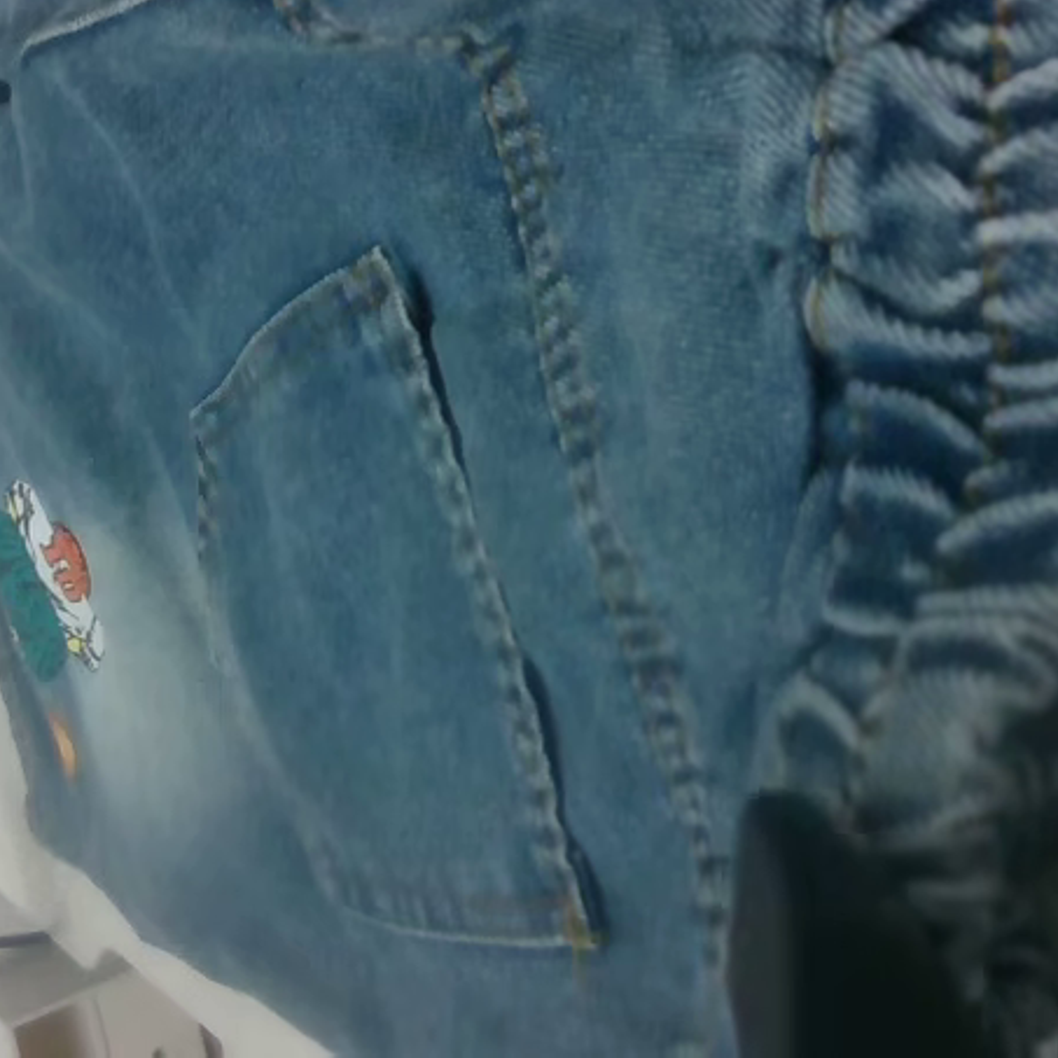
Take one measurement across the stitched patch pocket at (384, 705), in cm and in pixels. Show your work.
Physical size ≈ 12.0 cm
Endpoints: (264, 327), (458, 937)
Size in the image = √((458 - 264)² + (937 - 327)²) = 640 px
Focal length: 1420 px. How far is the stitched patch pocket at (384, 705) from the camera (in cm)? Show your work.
Depth = focal length · physical size / size in the image = 1420 · 12.0 / 640 = 26.6 cm
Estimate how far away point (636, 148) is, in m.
0.169
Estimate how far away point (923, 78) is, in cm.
13.2
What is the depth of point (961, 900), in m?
0.105
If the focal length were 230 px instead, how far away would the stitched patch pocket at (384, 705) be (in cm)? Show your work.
Depth = focal length · physical size / size in the image = 230 · 12.0 / 640 = 4.3 cm
